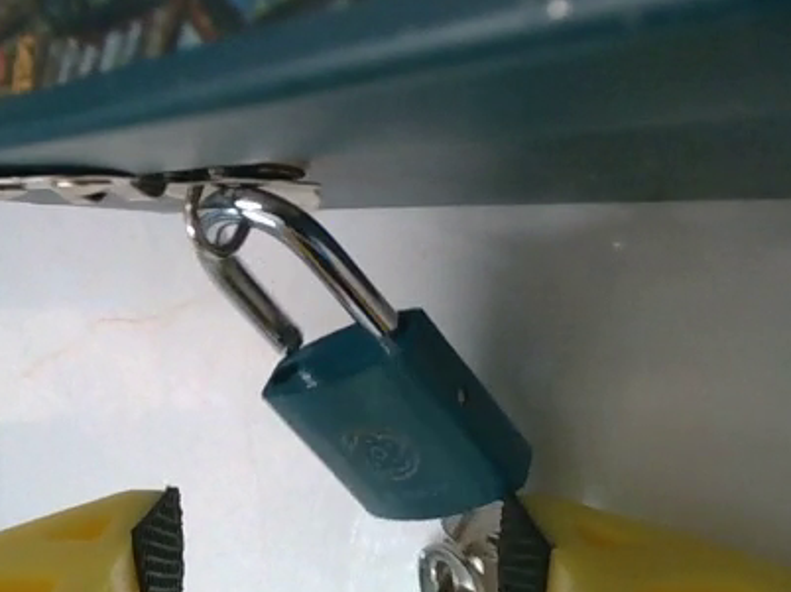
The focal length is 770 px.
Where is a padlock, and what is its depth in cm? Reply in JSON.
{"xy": [380, 398], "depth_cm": 9.0}
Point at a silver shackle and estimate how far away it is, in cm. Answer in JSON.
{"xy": [363, 301], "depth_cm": 8.7}
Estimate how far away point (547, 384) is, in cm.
10.4
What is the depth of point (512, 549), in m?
0.087
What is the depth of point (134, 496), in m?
0.088
